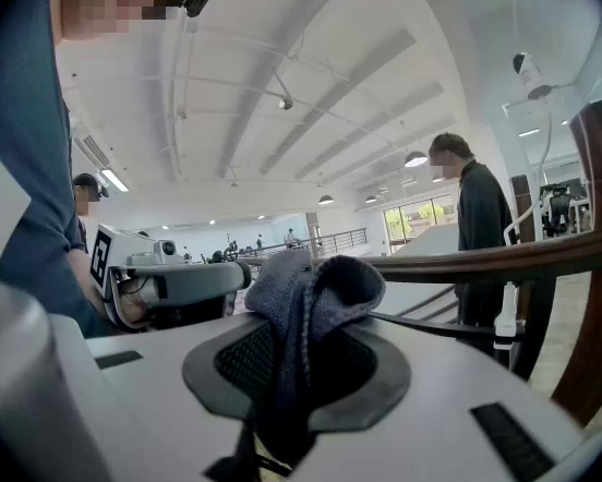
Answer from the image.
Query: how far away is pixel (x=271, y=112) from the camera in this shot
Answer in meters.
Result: The depth is 2.726 meters.
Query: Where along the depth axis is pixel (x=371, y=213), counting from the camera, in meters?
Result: About 6.657 meters.
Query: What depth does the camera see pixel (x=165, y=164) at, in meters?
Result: Looks like 3.351 meters.
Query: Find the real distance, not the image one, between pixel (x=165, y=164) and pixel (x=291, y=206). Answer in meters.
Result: Estimated: 4.166 meters.
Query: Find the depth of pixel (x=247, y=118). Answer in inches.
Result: It's roughly 100.8 inches from the lens.
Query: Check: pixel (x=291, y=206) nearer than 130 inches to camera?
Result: No.
